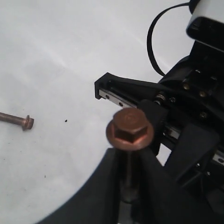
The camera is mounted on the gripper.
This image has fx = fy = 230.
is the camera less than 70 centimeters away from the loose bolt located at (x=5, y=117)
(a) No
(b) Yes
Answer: (b) Yes
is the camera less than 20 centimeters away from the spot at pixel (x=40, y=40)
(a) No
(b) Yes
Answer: (a) No
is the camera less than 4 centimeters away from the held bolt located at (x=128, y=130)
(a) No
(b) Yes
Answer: (a) No
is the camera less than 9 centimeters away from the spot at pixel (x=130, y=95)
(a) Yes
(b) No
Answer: (b) No
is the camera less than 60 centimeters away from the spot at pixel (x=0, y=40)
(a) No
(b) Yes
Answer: (b) Yes
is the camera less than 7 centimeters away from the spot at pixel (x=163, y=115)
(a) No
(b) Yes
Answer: (a) No
